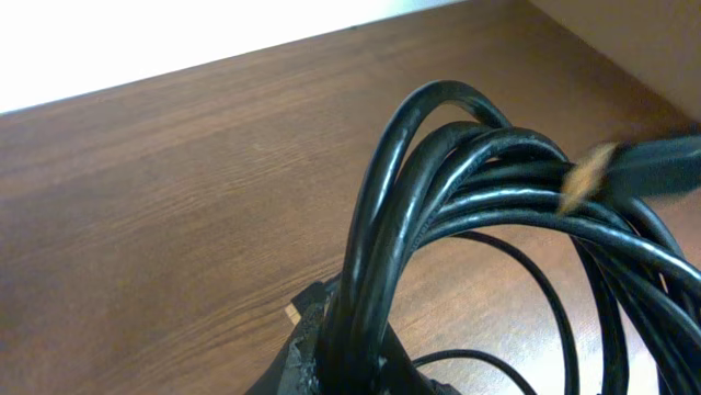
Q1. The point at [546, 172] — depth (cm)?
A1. 9

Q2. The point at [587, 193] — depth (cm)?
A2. 9

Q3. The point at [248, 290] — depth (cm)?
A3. 38

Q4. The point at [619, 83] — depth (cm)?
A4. 67

